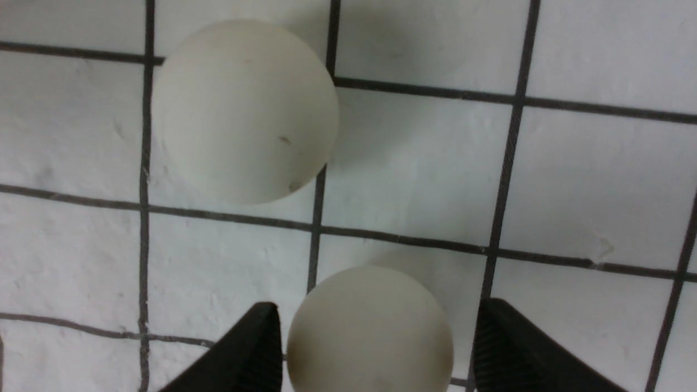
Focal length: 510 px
(1) For this photo, is the surface at (82,248) or the surface at (535,70) closer to the camera?
Solution: I'd say the surface at (535,70).
(2) Depth reading at the surface at (480,237)? Round it.
Solution: The camera is 13 centimetres from the surface at (480,237).
(3) Determine whether the surface at (149,225) is positioned at a distance of less than 9 centimetres from the camera.
Solution: nope
(4) So is the surface at (614,306) further from the camera than 6.2 centimetres, would you say?
Solution: yep
(5) Given 6 centimetres, is the surface at (18,17) nearer the camera than that?
Solution: nope
(6) the depth at the surface at (383,247)? Round it.
Solution: About 14 centimetres from the camera.
